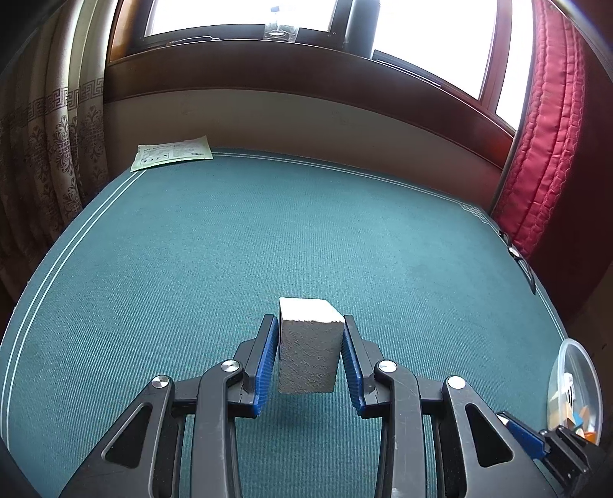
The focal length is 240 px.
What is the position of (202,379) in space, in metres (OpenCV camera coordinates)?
(-0.036, 0.041, 0.068)

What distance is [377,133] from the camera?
1.458ft

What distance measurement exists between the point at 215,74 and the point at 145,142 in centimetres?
22.8

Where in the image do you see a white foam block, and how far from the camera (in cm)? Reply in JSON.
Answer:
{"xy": [308, 344], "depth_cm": 10.4}

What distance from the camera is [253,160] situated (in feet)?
1.291

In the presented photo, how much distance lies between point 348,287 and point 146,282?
180 millimetres

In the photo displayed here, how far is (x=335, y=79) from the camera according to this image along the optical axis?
36.9 centimetres

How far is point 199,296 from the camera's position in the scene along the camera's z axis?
172 mm

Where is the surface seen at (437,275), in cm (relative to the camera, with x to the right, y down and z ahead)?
(15.8, 1.9, 25.1)

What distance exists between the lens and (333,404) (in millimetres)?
132

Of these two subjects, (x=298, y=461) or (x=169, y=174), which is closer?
(x=298, y=461)

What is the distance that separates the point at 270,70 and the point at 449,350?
531 millimetres

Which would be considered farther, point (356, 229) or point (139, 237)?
point (356, 229)

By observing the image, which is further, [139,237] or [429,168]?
[429,168]

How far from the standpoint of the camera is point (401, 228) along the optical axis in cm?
31.2

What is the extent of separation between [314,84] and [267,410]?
512mm

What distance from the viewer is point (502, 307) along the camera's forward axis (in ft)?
0.761

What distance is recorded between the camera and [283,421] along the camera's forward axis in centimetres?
11.9
